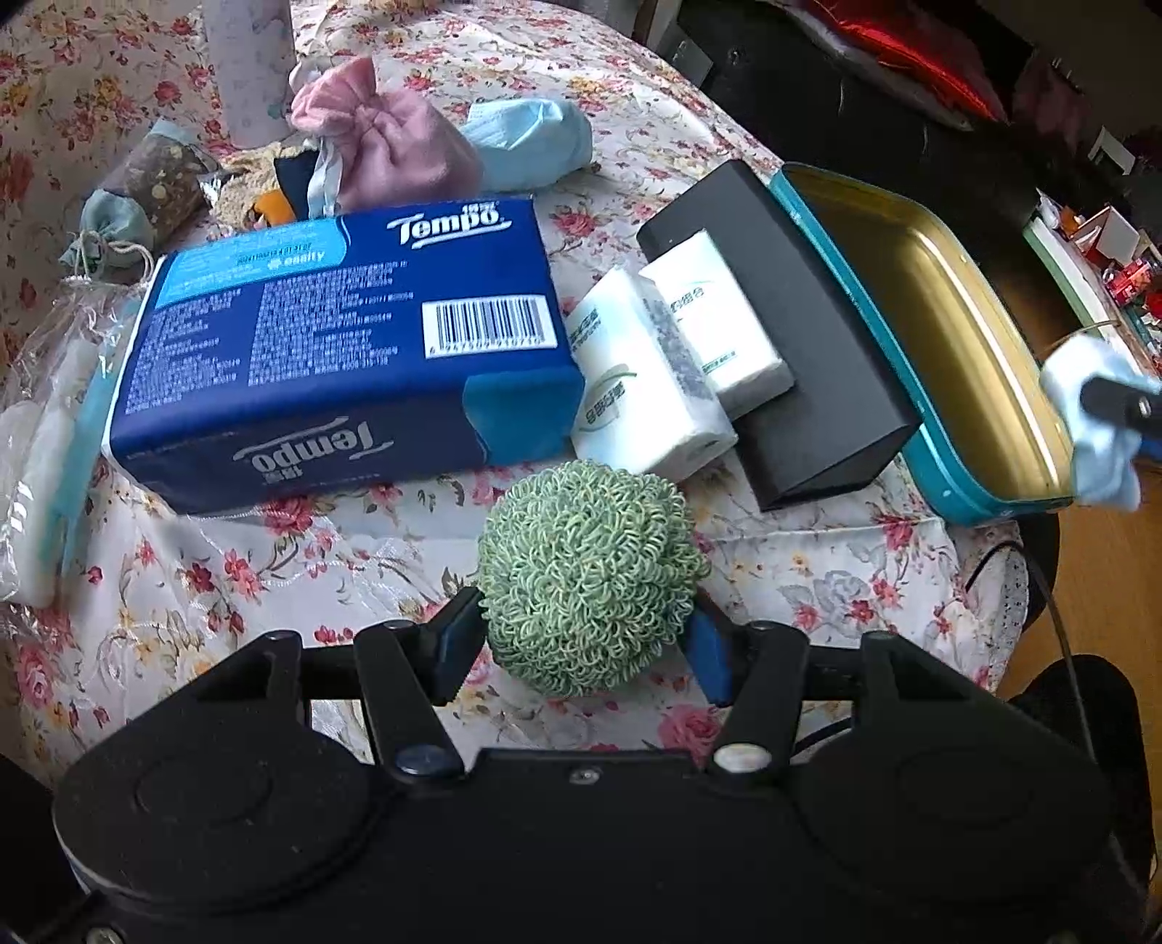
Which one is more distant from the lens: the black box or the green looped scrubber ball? black box
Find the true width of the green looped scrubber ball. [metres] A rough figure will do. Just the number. 0.05
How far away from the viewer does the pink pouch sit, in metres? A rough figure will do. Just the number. 0.17
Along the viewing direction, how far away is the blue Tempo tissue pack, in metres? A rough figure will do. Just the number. 0.14
